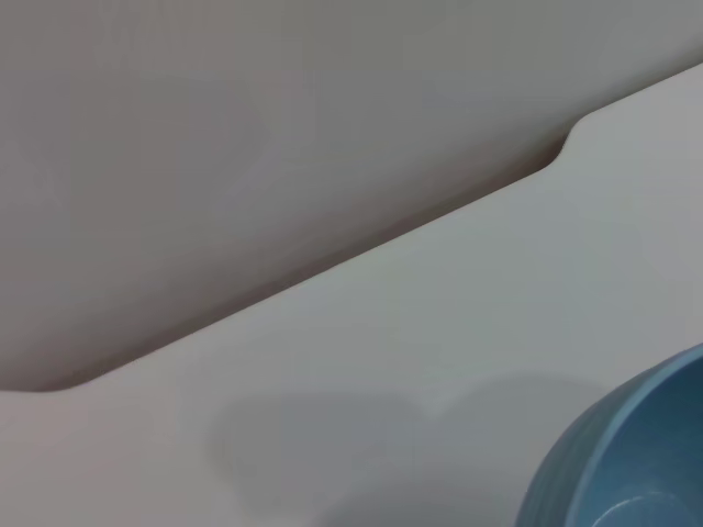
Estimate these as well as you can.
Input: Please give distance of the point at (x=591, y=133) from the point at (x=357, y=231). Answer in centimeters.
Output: 17 cm
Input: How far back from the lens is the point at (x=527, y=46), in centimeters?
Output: 37 cm
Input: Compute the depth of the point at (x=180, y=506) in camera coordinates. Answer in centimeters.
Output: 30 cm
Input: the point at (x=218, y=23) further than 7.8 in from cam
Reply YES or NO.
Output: YES
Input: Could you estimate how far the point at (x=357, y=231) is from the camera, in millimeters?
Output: 422 mm
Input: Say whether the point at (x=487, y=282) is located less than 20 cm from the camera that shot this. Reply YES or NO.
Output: NO
